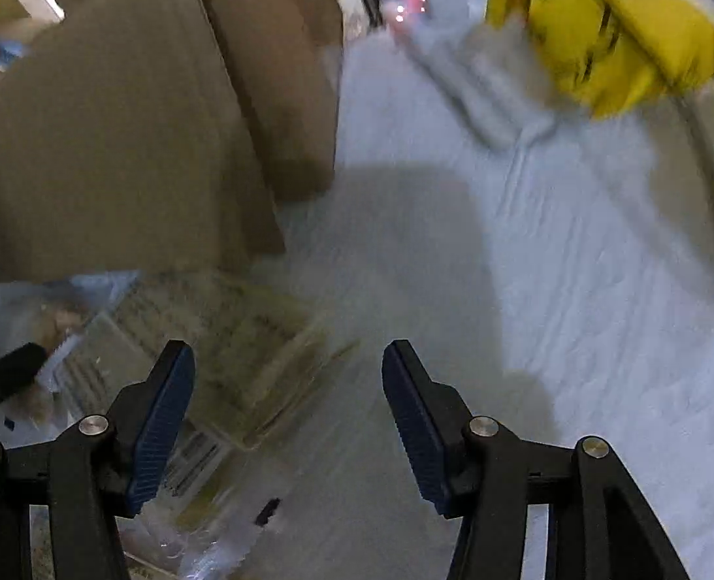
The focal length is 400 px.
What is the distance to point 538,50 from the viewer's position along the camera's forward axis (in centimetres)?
12.5

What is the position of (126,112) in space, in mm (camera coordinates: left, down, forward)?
(78, -60, 112)

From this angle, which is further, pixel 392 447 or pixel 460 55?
pixel 460 55

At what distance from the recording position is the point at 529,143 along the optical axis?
163 millimetres

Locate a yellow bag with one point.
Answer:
(612, 31)

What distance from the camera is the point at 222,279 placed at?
0.15m

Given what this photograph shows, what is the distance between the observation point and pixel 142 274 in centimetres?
16.5

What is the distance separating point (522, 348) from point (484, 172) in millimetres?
79

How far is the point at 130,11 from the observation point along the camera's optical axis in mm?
89

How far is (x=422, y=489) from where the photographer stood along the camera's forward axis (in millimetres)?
83

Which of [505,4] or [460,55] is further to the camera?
[460,55]

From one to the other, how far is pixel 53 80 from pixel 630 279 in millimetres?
224

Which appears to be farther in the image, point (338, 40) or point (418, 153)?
point (338, 40)

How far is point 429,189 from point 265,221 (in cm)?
7.4

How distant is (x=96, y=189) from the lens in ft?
0.44

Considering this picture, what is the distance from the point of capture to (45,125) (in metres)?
0.12

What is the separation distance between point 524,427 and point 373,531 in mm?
55

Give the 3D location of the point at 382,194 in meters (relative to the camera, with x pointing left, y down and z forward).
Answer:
(-0.012, -0.042, 0.177)
